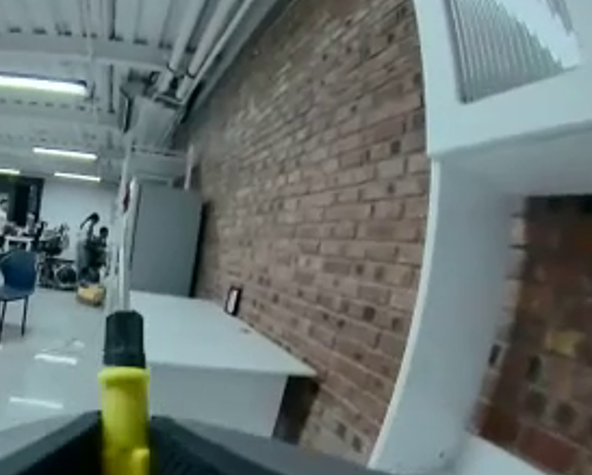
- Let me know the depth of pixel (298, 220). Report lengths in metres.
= 1.44
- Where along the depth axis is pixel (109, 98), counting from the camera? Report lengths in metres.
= 3.51
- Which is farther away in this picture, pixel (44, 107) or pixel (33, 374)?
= pixel (44, 107)
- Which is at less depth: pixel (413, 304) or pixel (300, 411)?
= pixel (413, 304)
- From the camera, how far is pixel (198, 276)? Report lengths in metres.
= 2.52
